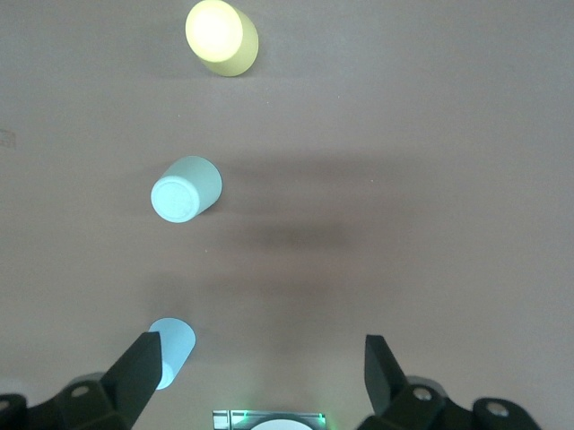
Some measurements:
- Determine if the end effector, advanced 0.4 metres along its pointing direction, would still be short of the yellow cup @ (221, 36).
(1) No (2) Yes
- 1
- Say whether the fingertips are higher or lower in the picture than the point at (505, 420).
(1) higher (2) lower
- 1
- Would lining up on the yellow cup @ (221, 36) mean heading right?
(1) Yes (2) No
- 2
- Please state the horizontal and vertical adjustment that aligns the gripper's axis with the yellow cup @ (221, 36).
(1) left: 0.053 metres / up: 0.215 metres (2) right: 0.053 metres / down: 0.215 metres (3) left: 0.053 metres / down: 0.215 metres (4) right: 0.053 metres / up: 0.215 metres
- 1
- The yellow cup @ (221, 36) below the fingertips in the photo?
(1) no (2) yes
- 1
